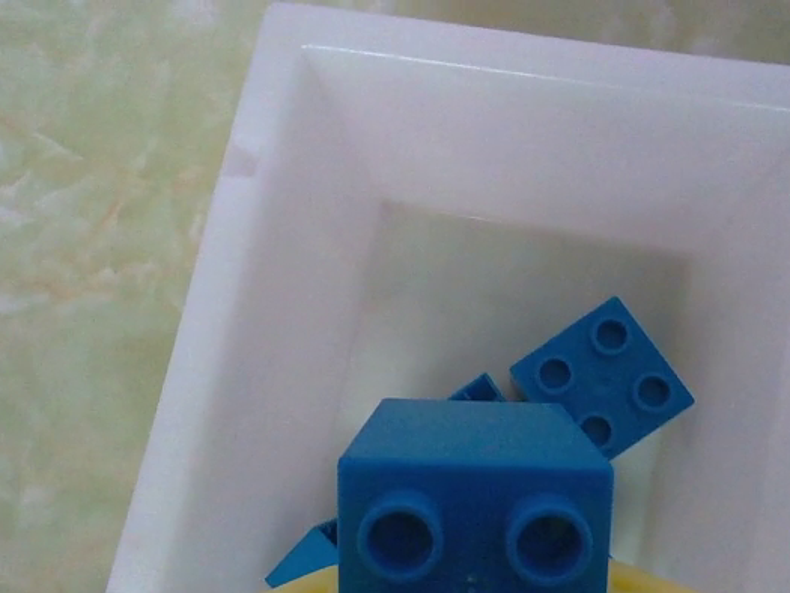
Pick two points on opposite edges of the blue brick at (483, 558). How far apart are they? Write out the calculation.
Real span ≈ 3.2 cm
Edges: (337, 555), (607, 561)
Apparent span = √((607 − 337)² + (561 − 555)²) = 270 px
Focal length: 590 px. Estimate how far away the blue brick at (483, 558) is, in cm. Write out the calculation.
Depth = focal length × real span / apparent span = 590 × 3.2 / 270 = 7.0 cm
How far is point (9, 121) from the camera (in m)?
0.216
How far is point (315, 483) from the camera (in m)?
0.176
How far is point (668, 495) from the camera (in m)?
0.156
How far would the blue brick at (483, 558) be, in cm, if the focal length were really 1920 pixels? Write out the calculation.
Depth = focal length × real span / apparent span = 1920 × 3.2 / 270 = 22.8 cm
